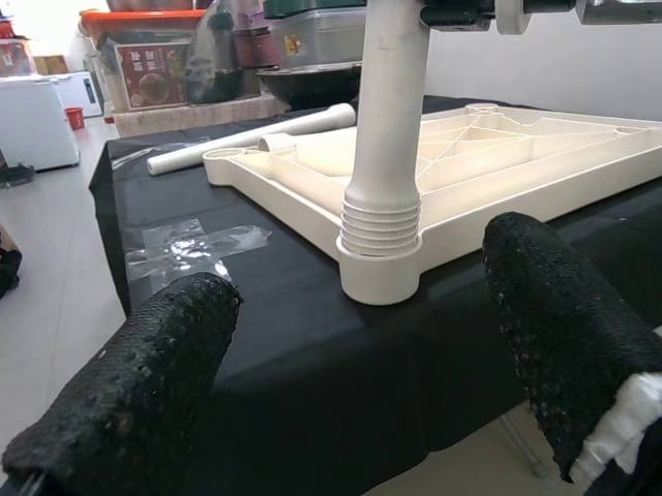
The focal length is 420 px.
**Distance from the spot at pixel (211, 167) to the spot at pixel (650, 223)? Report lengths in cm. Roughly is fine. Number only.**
47

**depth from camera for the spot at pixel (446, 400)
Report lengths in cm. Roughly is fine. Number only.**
28

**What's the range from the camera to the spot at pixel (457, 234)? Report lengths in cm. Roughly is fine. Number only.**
30

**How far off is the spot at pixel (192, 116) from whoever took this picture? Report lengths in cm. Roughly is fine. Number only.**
138

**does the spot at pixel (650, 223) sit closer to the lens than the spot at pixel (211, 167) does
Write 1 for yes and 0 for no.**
1

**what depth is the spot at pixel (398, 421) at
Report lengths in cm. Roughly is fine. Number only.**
27

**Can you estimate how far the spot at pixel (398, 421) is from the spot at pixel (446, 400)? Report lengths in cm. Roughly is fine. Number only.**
4

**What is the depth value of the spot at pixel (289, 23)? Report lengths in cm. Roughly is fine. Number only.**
121

